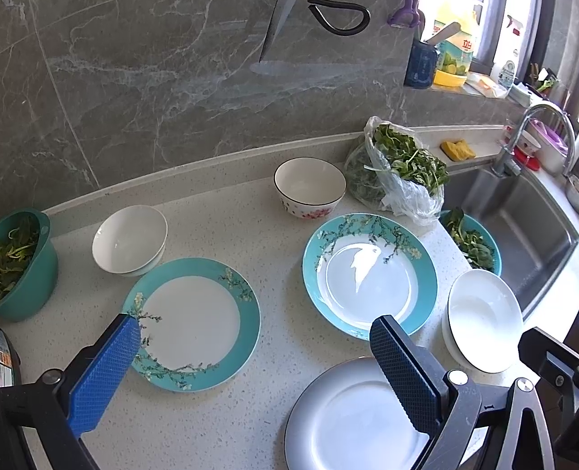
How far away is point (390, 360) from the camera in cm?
9.3

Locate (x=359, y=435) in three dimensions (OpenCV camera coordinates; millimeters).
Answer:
(89, 229, 257)

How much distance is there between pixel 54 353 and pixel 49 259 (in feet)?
0.472

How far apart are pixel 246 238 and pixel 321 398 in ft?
0.822

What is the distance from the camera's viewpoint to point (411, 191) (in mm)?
426

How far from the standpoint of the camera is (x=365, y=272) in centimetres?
39.9

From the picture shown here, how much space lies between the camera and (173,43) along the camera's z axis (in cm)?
27.6

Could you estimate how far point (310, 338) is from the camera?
0.337 metres

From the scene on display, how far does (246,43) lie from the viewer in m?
0.318

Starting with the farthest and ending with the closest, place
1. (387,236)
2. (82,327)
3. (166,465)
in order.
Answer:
(387,236), (82,327), (166,465)

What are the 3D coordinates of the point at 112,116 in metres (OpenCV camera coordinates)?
(-0.240, -0.170, 0.309)

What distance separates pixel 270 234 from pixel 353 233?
129mm

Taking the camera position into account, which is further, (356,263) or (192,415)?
(356,263)

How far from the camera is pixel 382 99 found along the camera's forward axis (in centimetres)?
49.4

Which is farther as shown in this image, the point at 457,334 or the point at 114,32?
the point at 457,334

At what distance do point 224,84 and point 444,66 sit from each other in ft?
1.718

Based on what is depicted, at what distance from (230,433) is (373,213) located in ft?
1.305

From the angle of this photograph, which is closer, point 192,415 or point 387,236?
point 192,415

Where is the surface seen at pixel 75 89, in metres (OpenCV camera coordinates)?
(-0.271, -0.198, 0.249)

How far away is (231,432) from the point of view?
0.838ft

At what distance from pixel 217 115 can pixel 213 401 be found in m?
0.396

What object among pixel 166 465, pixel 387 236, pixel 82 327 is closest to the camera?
pixel 166 465

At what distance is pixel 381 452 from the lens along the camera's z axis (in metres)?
0.244
